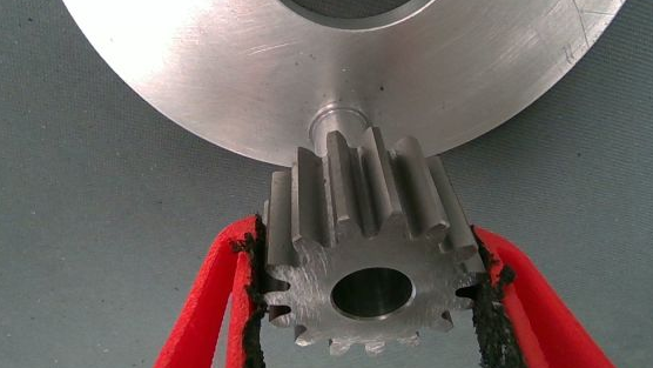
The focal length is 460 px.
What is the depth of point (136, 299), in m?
0.167
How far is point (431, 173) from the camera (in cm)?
8.6
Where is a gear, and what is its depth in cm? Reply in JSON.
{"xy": [371, 249], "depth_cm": 7.6}
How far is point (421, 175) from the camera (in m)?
0.081
